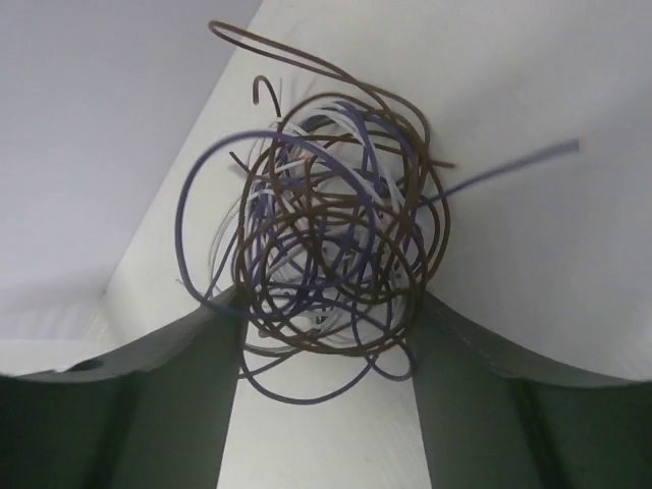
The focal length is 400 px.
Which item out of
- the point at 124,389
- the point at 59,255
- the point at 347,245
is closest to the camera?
the point at 124,389

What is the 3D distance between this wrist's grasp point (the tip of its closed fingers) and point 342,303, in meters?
0.03

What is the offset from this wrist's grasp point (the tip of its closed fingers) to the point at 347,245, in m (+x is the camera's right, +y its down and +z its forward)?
(0.010, -0.020, 0.013)

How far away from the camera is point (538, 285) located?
13.4 cm

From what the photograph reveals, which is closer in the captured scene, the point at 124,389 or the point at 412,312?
the point at 124,389

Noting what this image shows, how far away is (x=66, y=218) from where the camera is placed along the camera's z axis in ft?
0.90

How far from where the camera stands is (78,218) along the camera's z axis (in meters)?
0.28

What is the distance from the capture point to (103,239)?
0.31m

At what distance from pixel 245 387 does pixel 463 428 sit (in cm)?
18.4

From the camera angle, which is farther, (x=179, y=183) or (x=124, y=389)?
(x=179, y=183)

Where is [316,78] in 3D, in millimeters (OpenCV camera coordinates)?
(-5, -82, 191)

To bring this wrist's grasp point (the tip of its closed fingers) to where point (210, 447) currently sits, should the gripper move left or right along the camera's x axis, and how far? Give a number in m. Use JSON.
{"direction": "left", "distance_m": 0.029}

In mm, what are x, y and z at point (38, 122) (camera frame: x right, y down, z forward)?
(-151, -66, 205)

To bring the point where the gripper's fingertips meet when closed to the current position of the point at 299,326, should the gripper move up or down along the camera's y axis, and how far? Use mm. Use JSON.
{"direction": "down", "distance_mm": 20}

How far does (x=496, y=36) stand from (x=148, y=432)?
0.507 feet

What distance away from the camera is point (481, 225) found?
145mm

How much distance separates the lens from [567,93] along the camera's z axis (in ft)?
0.41

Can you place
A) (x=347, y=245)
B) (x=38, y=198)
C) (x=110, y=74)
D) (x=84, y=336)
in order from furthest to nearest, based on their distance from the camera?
(x=84, y=336), (x=38, y=198), (x=110, y=74), (x=347, y=245)

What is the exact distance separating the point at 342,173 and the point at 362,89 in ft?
0.13

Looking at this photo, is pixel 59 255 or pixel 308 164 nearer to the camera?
pixel 308 164

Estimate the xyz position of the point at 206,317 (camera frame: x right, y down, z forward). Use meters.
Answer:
(-0.032, 0.018, 0.105)

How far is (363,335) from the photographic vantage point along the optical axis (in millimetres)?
178

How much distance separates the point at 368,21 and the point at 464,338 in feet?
0.47

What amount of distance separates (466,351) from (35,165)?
0.25 m

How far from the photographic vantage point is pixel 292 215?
0.17 m

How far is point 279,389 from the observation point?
8.80 inches

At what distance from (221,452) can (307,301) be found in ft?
0.24
